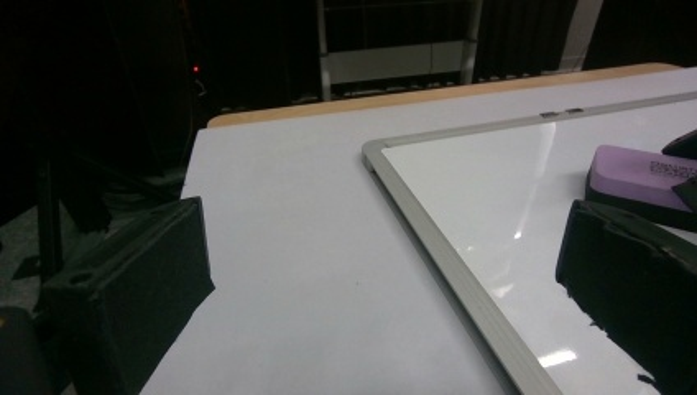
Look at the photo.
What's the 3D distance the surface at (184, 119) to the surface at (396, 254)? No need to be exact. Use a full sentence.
The real-world distance between the surface at (184, 119) and the surface at (396, 254) is approximately 147 cm.
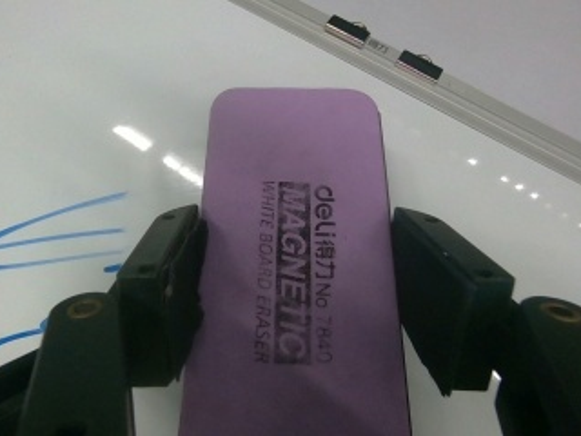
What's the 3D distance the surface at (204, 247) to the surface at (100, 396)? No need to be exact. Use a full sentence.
The real-world distance between the surface at (204, 247) and the surface at (100, 396) is approximately 4 cm.
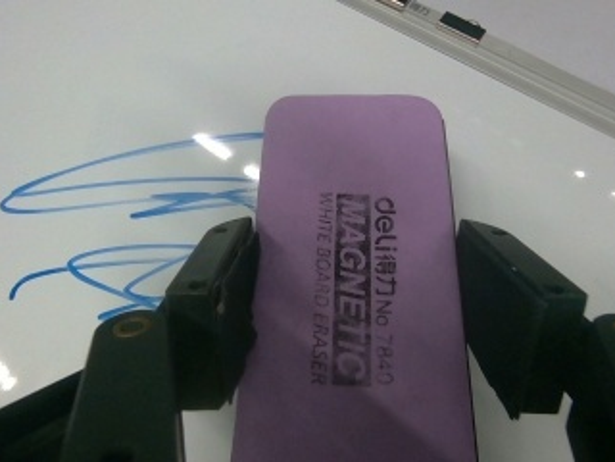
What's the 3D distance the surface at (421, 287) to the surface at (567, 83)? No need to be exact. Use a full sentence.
The real-world distance between the surface at (421, 287) and the surface at (567, 83) is approximately 12 cm.
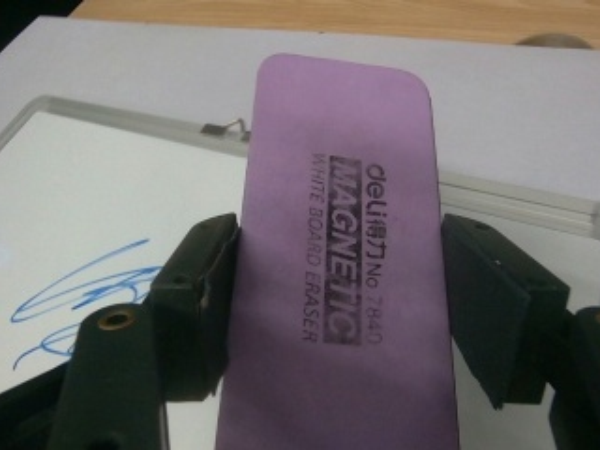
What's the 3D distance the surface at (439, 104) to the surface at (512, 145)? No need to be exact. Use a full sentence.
The real-world distance between the surface at (439, 104) and the surface at (512, 145) is approximately 5 cm.
